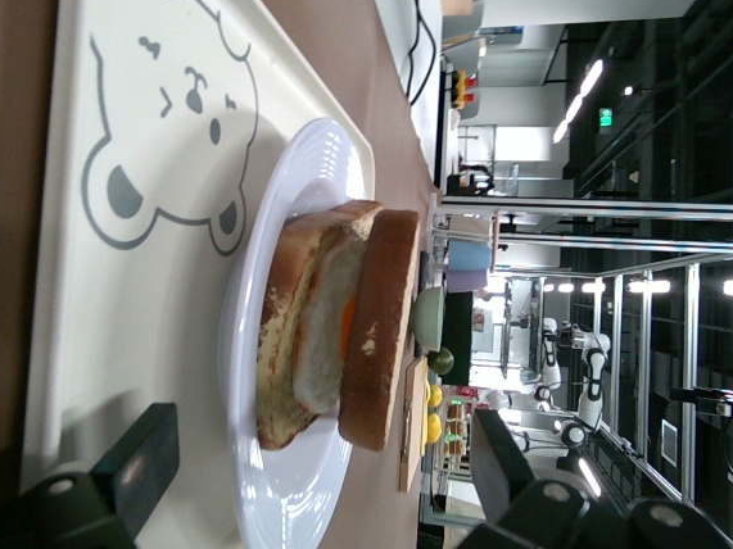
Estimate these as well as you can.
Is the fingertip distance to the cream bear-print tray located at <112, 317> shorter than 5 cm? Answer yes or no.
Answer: No
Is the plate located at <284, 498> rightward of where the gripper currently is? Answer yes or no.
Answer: No
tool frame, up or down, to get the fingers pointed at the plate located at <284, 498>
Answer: Down
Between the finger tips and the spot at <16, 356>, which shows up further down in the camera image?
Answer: The finger tips
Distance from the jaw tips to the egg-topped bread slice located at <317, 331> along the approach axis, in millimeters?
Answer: 39 mm
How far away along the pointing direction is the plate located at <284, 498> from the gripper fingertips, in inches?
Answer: 2.6 in
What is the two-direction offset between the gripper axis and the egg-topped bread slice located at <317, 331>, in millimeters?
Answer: Left: 6 mm, then up: 25 mm
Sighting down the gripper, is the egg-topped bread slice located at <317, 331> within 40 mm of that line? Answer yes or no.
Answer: Yes
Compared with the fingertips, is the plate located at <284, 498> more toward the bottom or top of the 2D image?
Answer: Bottom
